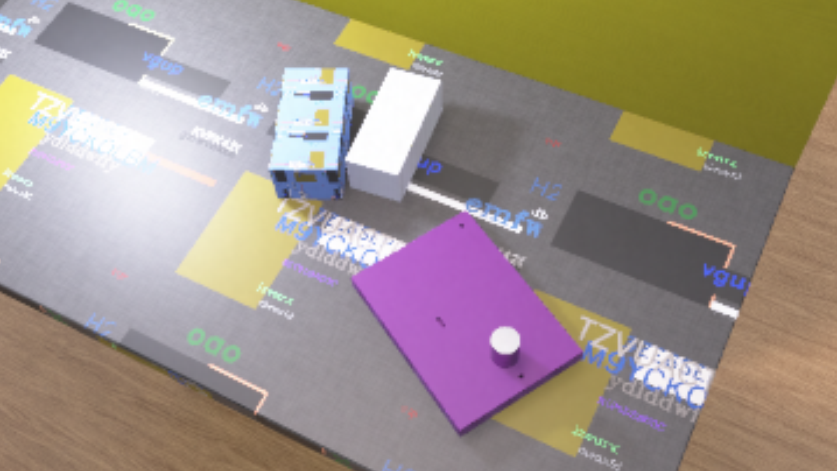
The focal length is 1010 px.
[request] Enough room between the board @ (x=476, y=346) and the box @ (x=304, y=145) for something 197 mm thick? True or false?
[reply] false
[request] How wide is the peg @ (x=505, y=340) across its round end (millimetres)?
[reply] 28
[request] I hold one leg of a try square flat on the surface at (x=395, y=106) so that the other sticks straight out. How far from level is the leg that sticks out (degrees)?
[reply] 90
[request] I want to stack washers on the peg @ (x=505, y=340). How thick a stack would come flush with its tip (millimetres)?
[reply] 34
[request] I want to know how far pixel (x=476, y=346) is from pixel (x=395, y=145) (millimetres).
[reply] 237
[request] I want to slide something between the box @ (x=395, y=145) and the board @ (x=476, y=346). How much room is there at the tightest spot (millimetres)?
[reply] 58
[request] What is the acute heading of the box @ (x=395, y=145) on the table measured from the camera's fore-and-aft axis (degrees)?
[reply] 25
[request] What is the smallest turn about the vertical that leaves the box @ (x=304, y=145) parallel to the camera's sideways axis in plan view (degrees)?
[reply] 87
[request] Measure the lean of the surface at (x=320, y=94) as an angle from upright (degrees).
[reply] 90
